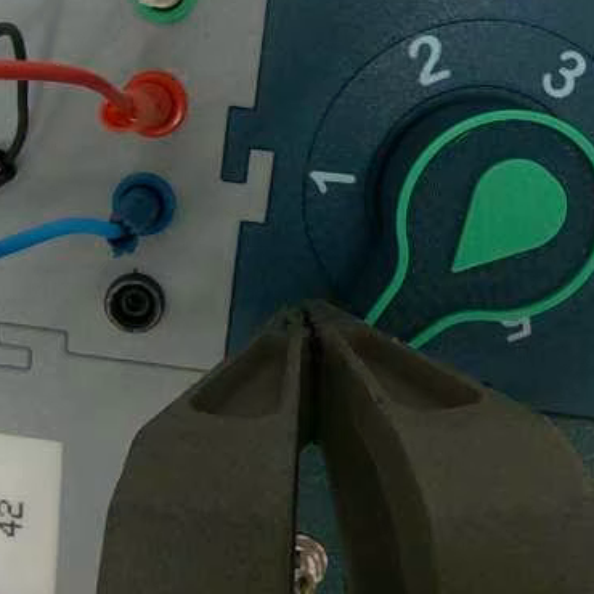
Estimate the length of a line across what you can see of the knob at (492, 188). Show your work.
Physical span ≈ 4.2 cm
Opposite edges: (482, 320), (498, 110)
Apparent span = √((498 - 482)² + (320 - 110)²) = 211 px
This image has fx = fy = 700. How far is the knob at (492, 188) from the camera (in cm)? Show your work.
Distance from the camera = focal length × physical span / apparent span = 700 × 4.2 / 211 = 13.9 cm
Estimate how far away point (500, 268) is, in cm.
13.6
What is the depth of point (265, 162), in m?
0.151
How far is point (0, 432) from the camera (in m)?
0.170
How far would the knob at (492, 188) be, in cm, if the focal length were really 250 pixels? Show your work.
Distance from the camera = focal length × physical span / apparent span = 250 × 4.2 / 211 = 5.0 cm
